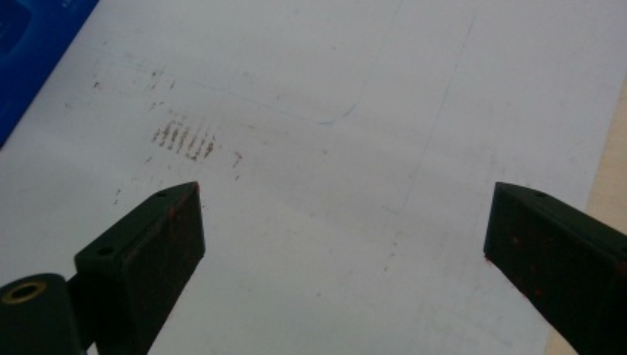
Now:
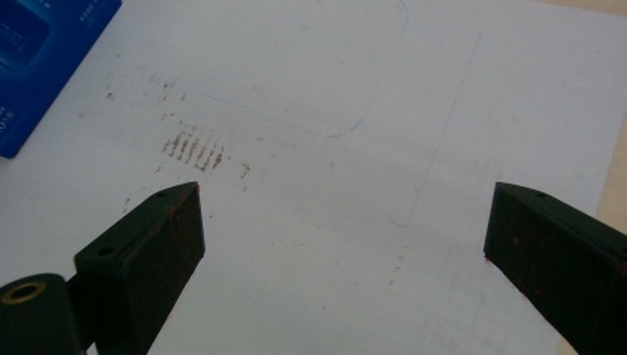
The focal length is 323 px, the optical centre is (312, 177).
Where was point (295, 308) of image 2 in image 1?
[289, 296]
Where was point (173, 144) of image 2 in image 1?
[163, 133]
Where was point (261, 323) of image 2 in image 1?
[255, 311]
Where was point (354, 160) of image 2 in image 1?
[347, 147]
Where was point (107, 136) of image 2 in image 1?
[95, 127]
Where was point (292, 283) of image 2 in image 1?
[286, 271]
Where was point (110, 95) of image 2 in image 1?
[97, 84]
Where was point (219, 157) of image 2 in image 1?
[210, 146]
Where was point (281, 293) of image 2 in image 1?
[276, 282]
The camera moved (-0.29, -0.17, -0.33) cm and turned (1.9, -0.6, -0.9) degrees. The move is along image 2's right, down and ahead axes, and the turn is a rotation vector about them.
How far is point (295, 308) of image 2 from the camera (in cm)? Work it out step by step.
Same point in image 1: (289, 296)
Lens distortion: small
With the camera's turn undone = (289, 296) rotated by (-1.9, 0.6, 0.9) degrees = (290, 308)
Parallax in x = 290 - 295 = -5 px, too small to triangulate
Depth ~ 24.7 cm
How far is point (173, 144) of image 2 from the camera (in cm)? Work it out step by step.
Same point in image 1: (163, 133)
Lens distortion: small
With the camera's turn undone = (163, 133) rotated by (-1.9, 0.6, 0.9) degrees = (168, 142)
Parallax in x = 168 - 173 = -5 px, too small to triangulate
Depth ~ 32.1 cm
